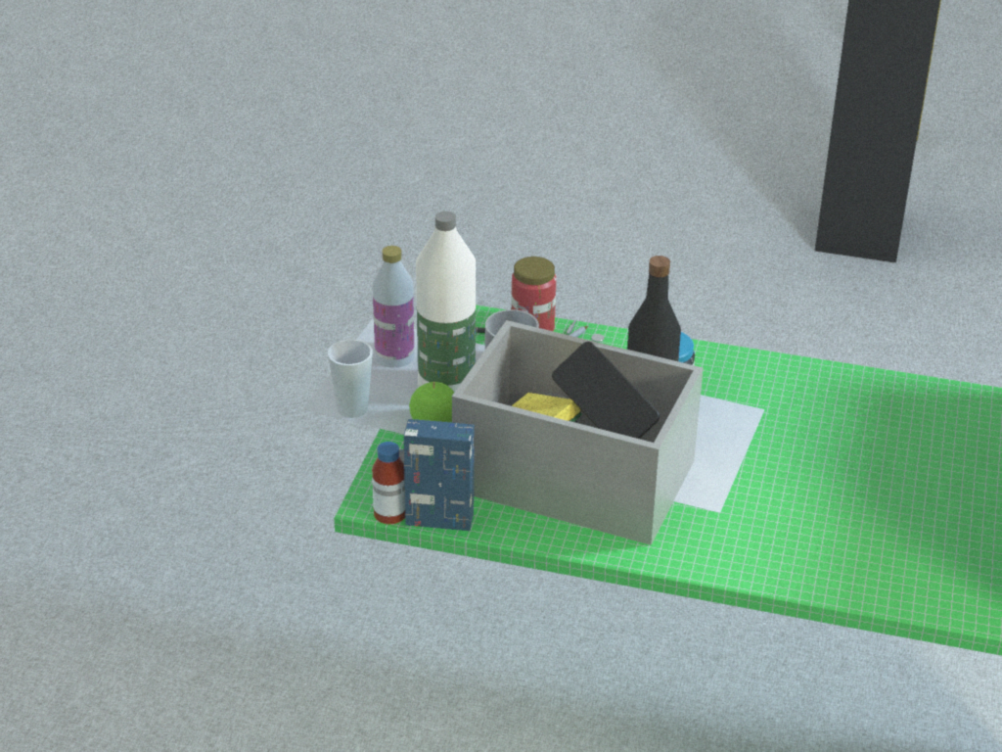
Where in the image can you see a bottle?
(388, 485)

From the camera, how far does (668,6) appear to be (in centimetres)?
583.0

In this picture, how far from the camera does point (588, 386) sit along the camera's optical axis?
2536mm

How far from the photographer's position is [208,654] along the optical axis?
347.4 cm

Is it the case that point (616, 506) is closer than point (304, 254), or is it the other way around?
point (616, 506)

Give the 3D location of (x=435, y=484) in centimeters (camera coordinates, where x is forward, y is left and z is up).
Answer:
(249.0, 8.9, -14.8)

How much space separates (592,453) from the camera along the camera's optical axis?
2.46 metres

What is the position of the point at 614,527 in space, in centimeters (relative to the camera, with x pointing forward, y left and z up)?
(252.1, -15.8, -21.0)

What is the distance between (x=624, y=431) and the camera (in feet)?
8.22

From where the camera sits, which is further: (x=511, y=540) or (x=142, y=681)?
(x=142, y=681)

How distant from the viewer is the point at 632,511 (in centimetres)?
249.3

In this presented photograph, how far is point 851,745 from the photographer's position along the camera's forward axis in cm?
330.8

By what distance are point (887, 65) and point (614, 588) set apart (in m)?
1.51

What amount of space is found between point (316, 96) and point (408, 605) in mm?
2166

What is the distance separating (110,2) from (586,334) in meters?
3.39

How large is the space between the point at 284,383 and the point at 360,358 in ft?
4.83

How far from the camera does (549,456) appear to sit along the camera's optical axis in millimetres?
2495

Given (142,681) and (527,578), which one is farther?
(527,578)
